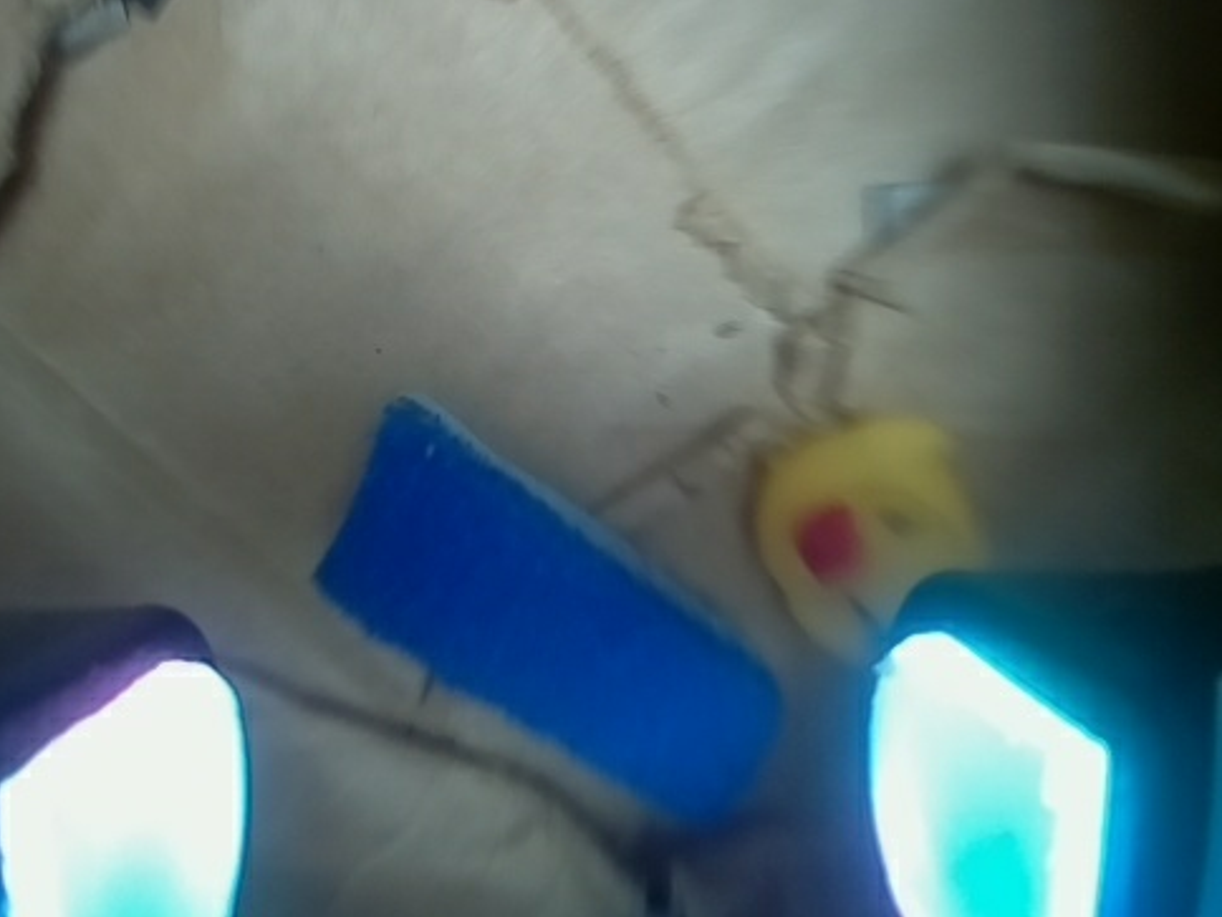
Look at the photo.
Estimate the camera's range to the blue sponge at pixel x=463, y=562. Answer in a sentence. Seen from the camera, the blue sponge at pixel x=463, y=562 lies at a depth of 4 inches.
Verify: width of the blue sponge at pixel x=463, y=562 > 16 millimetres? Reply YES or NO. YES.
